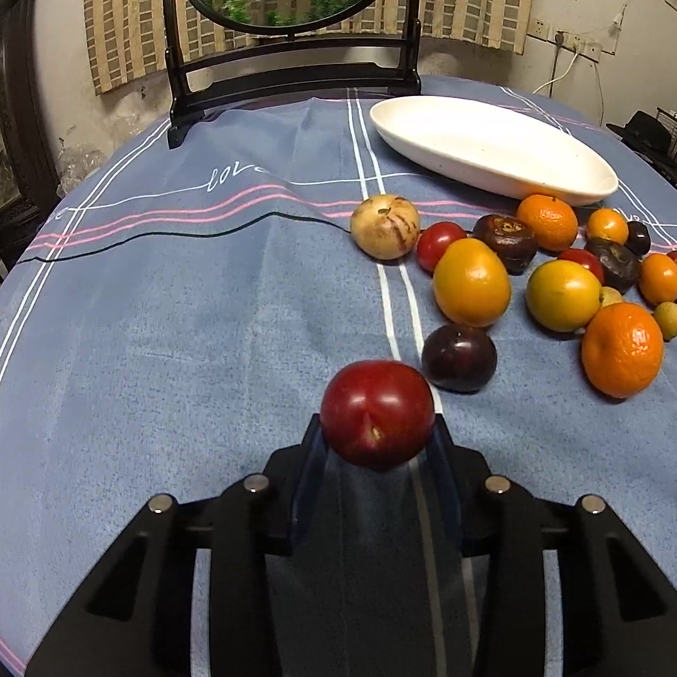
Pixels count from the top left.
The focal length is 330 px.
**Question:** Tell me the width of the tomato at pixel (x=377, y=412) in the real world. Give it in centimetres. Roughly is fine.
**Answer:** That'd be about 4 centimetres.

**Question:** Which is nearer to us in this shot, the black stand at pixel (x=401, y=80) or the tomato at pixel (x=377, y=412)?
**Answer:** It's the tomato.

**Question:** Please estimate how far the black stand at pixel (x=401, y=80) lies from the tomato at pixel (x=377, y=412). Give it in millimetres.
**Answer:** Just about 491 millimetres.

